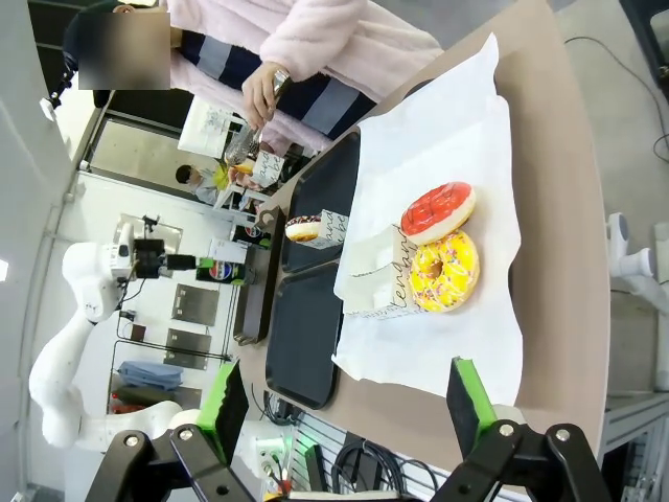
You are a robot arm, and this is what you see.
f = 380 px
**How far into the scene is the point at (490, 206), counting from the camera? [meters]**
About 0.370 m from the camera.

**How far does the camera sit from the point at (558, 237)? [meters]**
Roughly 0.313 m.

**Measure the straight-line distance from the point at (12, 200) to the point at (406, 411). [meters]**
About 4.252 m apart.

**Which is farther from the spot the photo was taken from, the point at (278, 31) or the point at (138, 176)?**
The point at (138, 176) is the farther one.

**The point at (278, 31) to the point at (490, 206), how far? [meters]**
Looks like 0.537 m.

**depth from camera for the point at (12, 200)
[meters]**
Close to 2.842 m.

